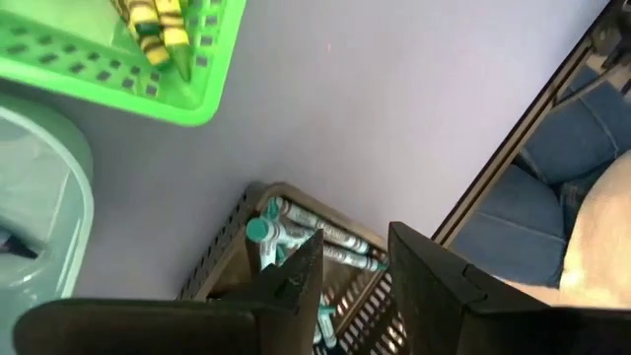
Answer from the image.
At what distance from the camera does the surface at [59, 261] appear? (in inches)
5.6
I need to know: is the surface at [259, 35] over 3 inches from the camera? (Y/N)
Y
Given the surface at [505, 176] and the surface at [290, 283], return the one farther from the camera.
surface at [505, 176]
